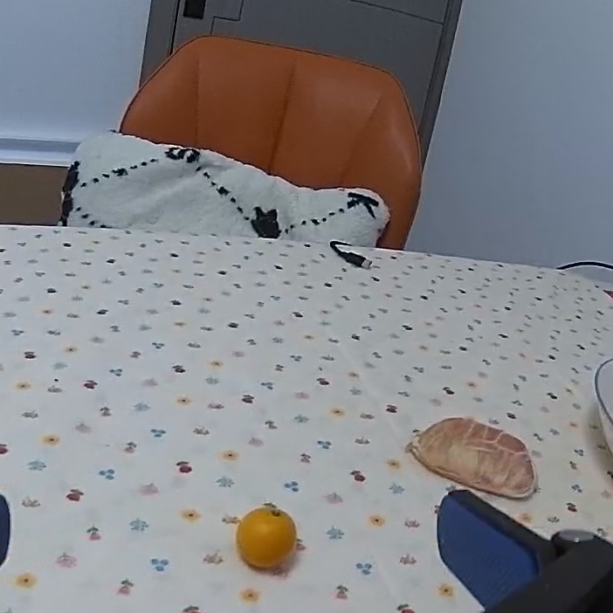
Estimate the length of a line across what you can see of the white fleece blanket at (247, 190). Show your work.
Actual size ≈ 47.0 cm
Opposite edges: (67, 177), (383, 200)
Size in pixels = √((383 − 67)² + (200 − 177)²) = 317 px
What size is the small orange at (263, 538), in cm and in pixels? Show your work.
Actual size ≈ 2.6 cm
Opposite edges: (240, 554), (292, 520)
Size in pixels = √((292 − 240)² + (554 − 520)²) = 62 px
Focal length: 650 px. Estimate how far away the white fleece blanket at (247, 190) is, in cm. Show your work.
Distance from the camera = focal length × actual size ÷ size in pixels = 650 × 47.0 ÷ 317 = 96.4 cm
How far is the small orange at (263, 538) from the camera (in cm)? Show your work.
Distance from the camera = focal length × actual size ÷ size in pixels = 650 × 2.6 ÷ 62 = 27.3 cm
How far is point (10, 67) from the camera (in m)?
1.536
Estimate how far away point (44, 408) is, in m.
0.333
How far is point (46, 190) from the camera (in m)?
1.596
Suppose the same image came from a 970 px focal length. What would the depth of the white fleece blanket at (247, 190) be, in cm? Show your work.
Distance from the camera = focal length × actual size ÷ size in pixels = 970 × 47.0 ÷ 317 = 143.8 cm
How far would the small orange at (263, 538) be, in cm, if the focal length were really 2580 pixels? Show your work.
Distance from the camera = focal length × actual size ÷ size in pixels = 2580 × 2.6 ÷ 62 = 108.2 cm
